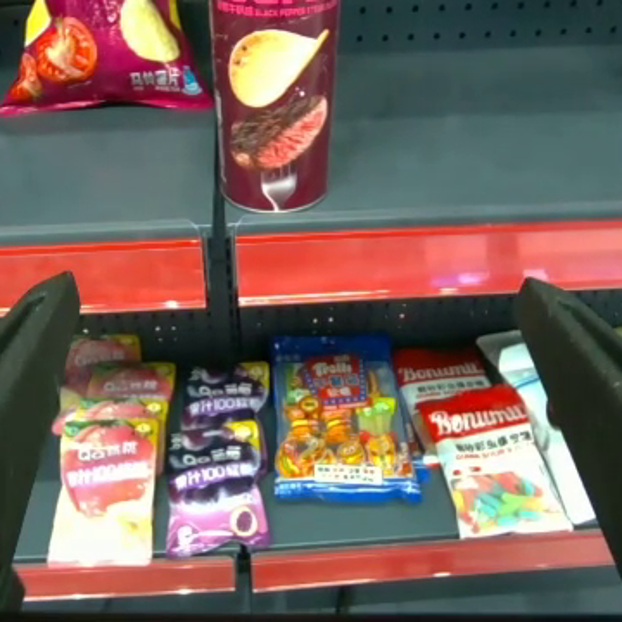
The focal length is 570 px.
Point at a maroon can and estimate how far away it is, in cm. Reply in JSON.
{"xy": [272, 33], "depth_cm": 26.6}
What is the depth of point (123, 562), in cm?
59.0
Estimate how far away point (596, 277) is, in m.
0.33
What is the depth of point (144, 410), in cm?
68.7
